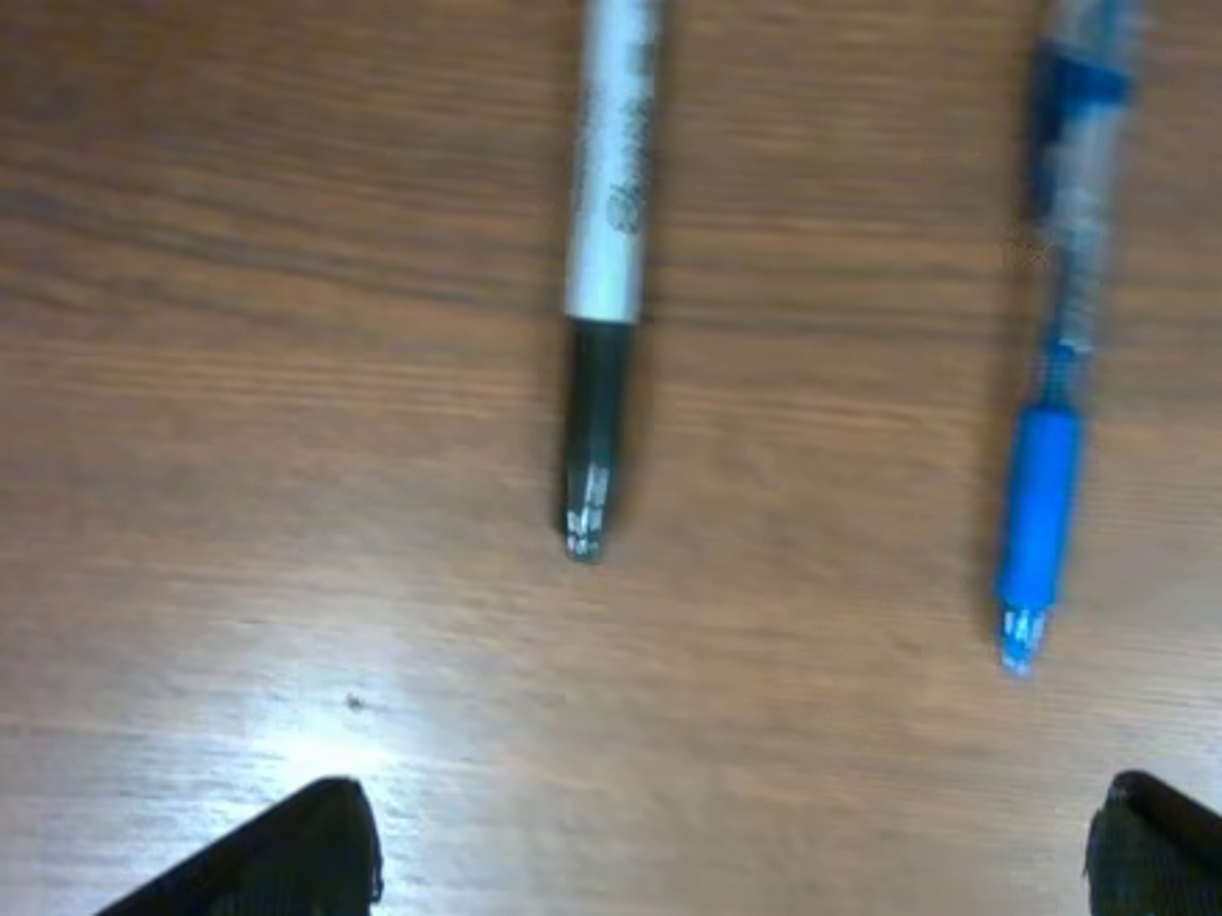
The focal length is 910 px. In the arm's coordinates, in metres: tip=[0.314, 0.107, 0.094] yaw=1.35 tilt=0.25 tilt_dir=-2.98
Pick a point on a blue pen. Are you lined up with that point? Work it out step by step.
Blue pen: at (1086, 57)
Spot straight below the gripper: (786, 553)
Offset right in the picture ≈ 0.053 m
Offset up in the picture ≈ 0.097 m
Picture right, in the arm's axes = (cos(yaw), sin(yaw)) = (cos(1.35), sin(1.35)) = (0.219, 0.976)
Picture up, in the arm's axes = (-sin(yaw), cos(yaw)) = (-0.976, 0.219)
Move = offset right · picture right + offset up · picture up = 0.053 · (0.219, 0.976) + 0.097 · (-0.976, 0.219) = (-0.083, 0.073) m
Target = tip + move = (0.314, 0.107) + (-0.083, 0.073) = (0.231, 0.180) m
Distance to move = √((-0.083)² + 0.073²) = 0.111 m
Lined up (within 0.02 m)? 0.111 ≥ 0.02, so no
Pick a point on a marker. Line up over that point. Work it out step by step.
Marker: at (611, 196)
Spot straight below the gripper: (786, 553)
Offset right in the picture ≈ -0.035 m
Offset up in the picture ≈ 0.072 m
Picture right, in the arm's axes = (cos(yaw), sin(yaw)) = (cos(1.35), sin(1.35)) = (0.219, 0.976)
Picture up, in the arm's axes = (-sin(yaw), cos(yaw)) = (-0.976, 0.219)
Move = offset right · picture right + offset up · picture up = -0.035 · (0.219, 0.976) + 0.072 · (-0.976, 0.219) = (-0.078, -0.018) m
Target = tip + move = (0.314, 0.107) + (-0.078, -0.018) = (0.236, 0.089) m
Distance to move = √((-0.078)² + (-0.018)²) = 0.080 m
Lined up to begin with (within 0.02 m)? 0.080 ≥ 0.02, so no
